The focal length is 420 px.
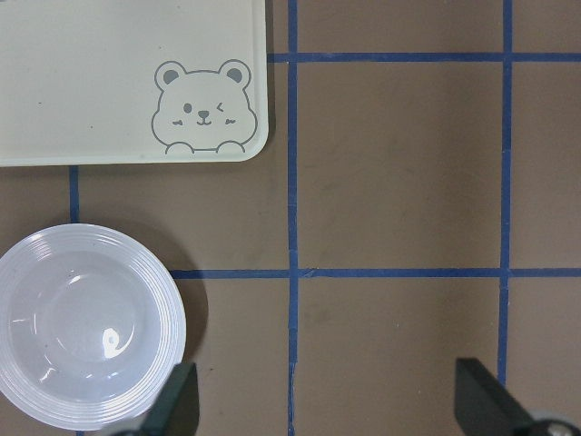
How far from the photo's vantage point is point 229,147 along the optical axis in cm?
46.6

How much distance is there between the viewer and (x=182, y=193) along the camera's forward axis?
0.470 meters

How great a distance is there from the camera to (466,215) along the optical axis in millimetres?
472

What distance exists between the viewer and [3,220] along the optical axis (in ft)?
1.549

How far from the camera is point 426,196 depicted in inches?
18.55

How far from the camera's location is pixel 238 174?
1.540ft

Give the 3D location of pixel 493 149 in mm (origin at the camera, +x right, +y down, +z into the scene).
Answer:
(221, -73, 469)

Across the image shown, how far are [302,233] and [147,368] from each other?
0.226 meters

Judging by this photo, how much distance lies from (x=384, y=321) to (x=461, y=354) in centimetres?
9.7

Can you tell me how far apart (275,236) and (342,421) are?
8.93 inches

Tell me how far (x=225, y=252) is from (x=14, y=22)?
34.5cm

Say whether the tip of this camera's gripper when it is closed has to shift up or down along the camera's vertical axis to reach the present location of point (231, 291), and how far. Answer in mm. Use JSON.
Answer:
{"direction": "down", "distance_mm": 26}

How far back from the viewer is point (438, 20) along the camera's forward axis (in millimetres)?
461

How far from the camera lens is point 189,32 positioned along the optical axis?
45.9 centimetres

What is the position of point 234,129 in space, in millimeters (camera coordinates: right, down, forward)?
(-68, -95, 465)

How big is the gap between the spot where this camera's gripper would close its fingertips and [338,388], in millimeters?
352

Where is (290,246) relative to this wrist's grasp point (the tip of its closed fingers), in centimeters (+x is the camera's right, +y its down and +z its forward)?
(-1.6, -2.4, 31.4)

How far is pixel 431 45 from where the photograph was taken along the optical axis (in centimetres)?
46.3

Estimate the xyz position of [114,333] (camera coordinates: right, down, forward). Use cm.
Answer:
(-20.4, 13.4, 47.3)

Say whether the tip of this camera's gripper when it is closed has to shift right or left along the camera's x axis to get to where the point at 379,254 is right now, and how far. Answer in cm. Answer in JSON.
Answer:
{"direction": "right", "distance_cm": 8.3}

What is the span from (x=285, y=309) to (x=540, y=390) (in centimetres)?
31.0

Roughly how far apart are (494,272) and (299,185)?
0.242 m
